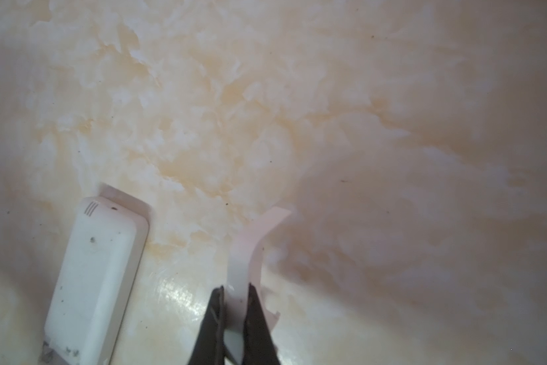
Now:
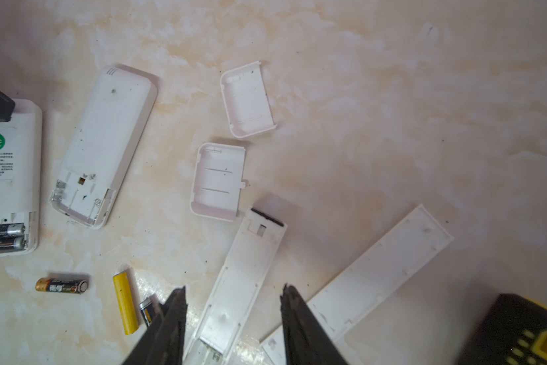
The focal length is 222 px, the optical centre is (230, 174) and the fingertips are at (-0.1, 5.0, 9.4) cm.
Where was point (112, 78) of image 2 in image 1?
[90, 221]
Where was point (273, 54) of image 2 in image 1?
[303, 184]
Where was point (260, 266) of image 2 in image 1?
out of view
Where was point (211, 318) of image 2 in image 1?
out of view
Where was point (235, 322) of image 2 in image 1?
out of view
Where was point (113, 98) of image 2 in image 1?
[92, 249]
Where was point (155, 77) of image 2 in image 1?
[145, 206]
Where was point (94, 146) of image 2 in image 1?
[75, 312]
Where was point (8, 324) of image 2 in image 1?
out of view
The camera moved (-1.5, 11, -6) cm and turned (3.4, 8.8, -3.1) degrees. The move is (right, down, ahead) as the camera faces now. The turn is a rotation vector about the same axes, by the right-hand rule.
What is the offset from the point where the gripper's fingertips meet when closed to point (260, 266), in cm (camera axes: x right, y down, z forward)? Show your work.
In image 1: out of view, so can't triangulate
Depth ≈ 14.8 cm
Right of the camera ≈ 1.9 cm
Down from the camera ≈ 5.8 cm
Offset = (right, down, depth) − fingertips = (1.9, 5.8, 14.8) − (-0.1, 5.0, 9.4) = (2.0, 0.8, 5.4) cm
Would the fingertips close on that exact spot? no
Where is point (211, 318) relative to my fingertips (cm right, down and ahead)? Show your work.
In image 1: out of view, so can't triangulate
Depth ≈ 14.9 cm
Right of the camera ≈ -1.3 cm
Down from the camera ≈ 9.1 cm
Offset = (right, down, depth) − fingertips = (-1.3, 9.1, 14.9) − (-0.1, 5.0, 9.4) = (-1.2, 4.1, 5.5) cm
Would the fingertips close on that exact spot? no
